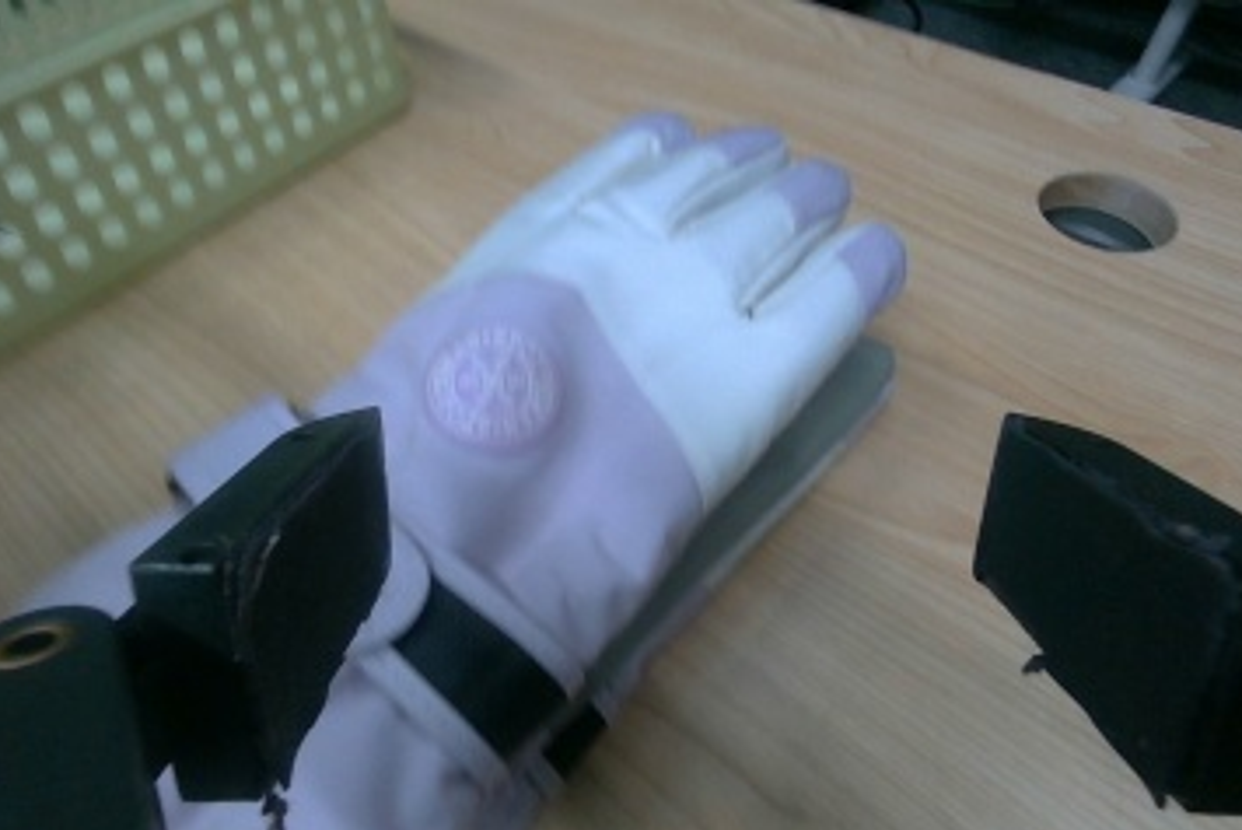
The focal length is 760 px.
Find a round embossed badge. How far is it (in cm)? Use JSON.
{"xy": [491, 376], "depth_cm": 16.2}
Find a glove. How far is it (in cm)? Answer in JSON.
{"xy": [589, 376], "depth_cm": 17.1}
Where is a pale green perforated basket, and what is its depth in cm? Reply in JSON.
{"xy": [141, 106], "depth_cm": 27.4}
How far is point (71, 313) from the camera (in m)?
0.29
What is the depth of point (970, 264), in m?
0.28
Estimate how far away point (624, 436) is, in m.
0.17
